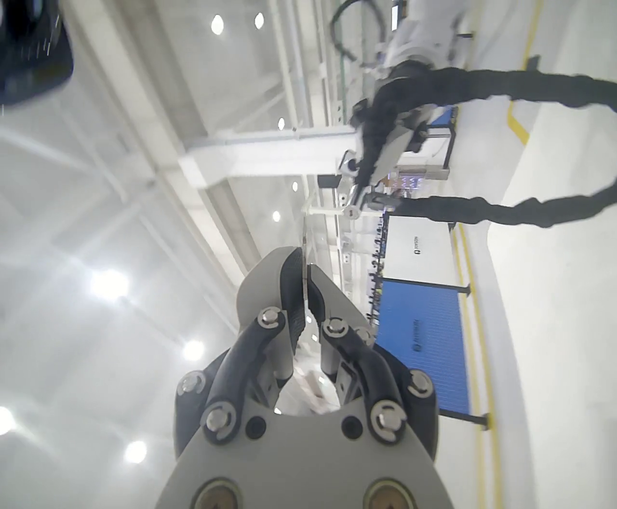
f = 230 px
**Depth reading at the surface at 470,413?**
2.07 metres

**Let me know the depth of the surface at 455,353.**
2.46 metres

**Please report the distance between the lens and the surface at 449,226.**
3.60 metres

**How far into the scene is the surface at 420,211, counting from the camera?**
0.20 metres

**is the surface at 473,279 behind the surface at 475,481 depth-wise**
yes

